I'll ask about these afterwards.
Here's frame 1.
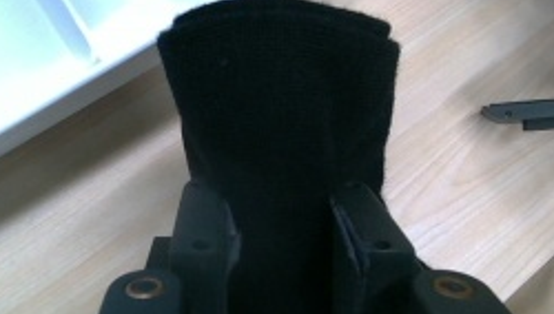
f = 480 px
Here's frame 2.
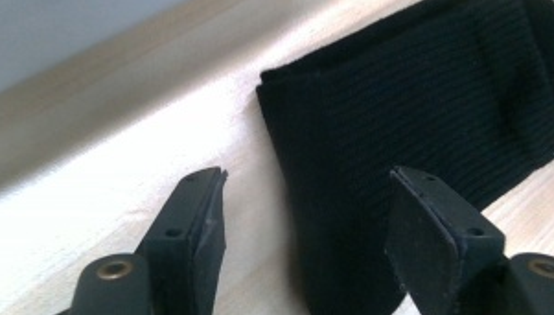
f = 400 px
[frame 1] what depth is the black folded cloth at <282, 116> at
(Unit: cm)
8.6 centimetres
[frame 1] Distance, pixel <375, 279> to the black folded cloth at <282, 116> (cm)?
3.2 centimetres
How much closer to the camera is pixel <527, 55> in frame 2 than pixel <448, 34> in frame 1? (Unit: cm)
9.4 centimetres
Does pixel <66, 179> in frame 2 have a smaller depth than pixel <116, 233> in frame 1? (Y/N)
Y
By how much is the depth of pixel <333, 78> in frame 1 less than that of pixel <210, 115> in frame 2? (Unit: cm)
5.5 centimetres
